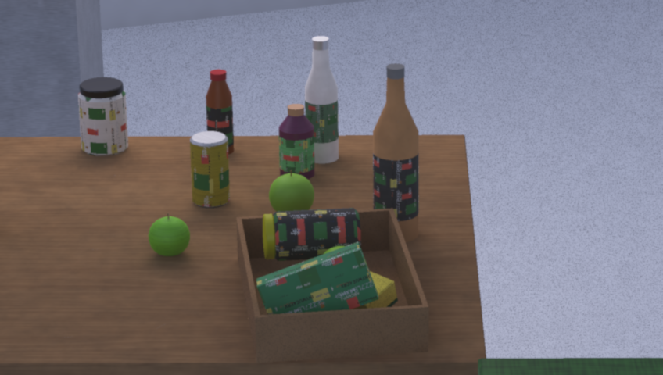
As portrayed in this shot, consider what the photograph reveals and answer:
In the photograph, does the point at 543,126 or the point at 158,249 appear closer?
the point at 158,249

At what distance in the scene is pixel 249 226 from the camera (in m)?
3.55

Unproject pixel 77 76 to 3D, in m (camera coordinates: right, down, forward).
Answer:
(-0.570, -0.249, 4.861)

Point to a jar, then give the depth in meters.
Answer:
[309, 232], 3.435 meters

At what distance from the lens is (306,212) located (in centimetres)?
345.6

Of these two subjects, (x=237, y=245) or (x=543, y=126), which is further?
(x=543, y=126)

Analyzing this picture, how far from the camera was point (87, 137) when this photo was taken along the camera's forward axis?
4.01 metres

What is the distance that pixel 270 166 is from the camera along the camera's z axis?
395.6 centimetres

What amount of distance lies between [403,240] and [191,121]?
2718 mm

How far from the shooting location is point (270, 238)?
3.43 meters

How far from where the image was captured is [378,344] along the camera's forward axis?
3.24 m

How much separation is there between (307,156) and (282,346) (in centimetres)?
71.8

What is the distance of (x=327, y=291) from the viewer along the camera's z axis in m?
3.24

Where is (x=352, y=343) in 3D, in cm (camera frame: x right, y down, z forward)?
(3.1, 23.3, 323.8)

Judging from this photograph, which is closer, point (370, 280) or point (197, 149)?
point (370, 280)

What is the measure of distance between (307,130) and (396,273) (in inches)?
17.91

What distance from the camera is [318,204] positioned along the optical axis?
3.79m

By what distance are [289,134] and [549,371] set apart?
1.28 meters
